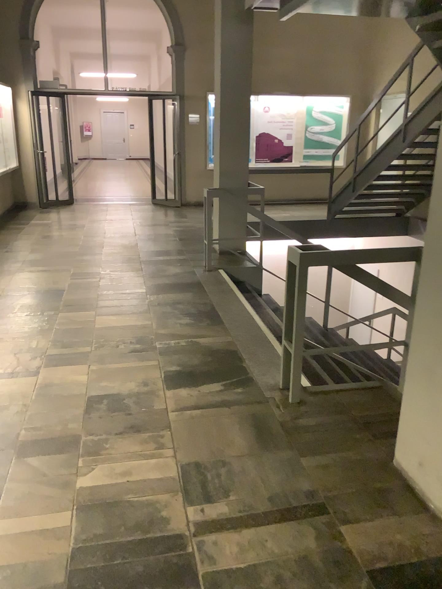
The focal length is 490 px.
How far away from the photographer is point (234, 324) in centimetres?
394

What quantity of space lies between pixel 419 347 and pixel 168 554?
128 centimetres

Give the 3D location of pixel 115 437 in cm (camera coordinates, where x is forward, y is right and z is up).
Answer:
(247, -53, -75)

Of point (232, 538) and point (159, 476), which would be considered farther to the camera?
point (159, 476)

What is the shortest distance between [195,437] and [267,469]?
0.42 m

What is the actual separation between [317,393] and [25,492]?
1644 millimetres

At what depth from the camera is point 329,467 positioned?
7.47ft

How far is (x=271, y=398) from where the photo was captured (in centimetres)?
288

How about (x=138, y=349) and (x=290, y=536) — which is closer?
(x=290, y=536)

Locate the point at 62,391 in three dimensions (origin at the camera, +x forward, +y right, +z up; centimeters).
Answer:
(289, -93, -61)

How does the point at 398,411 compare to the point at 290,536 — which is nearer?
the point at 290,536

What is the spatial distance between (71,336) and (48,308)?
0.67 m

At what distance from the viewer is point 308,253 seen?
105 inches

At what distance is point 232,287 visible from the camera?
4.90m

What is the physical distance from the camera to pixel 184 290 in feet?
15.6

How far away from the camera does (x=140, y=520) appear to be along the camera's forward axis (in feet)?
6.39

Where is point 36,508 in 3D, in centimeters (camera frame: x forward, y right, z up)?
(199, -75, -90)

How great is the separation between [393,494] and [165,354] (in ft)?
5.80

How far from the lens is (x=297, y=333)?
2721 mm

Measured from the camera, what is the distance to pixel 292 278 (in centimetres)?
268

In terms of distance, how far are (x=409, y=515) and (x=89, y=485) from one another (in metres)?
1.35

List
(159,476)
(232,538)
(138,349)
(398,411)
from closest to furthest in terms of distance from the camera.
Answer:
1. (232,538)
2. (159,476)
3. (398,411)
4. (138,349)

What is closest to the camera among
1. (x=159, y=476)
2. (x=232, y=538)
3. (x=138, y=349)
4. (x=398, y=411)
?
(x=232, y=538)
